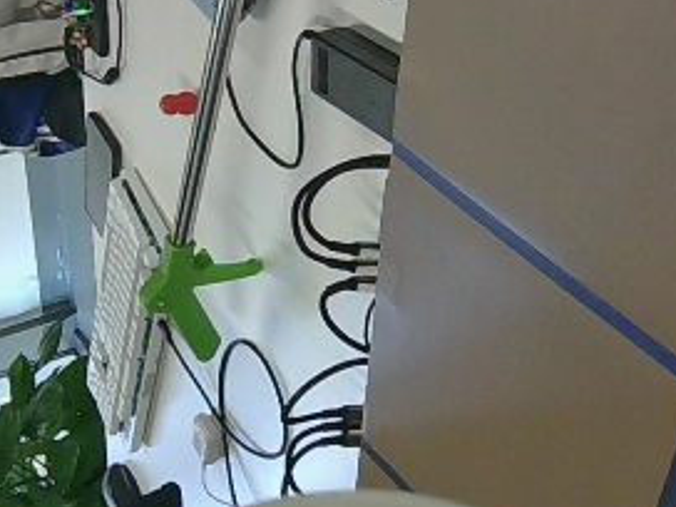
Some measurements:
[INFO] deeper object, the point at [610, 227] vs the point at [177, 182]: the point at [177, 182]
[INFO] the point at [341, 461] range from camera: 92.5 centimeters
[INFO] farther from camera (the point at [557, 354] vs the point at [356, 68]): the point at [356, 68]
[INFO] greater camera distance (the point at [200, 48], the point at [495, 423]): the point at [200, 48]
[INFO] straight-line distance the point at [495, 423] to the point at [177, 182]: 56.1 centimeters
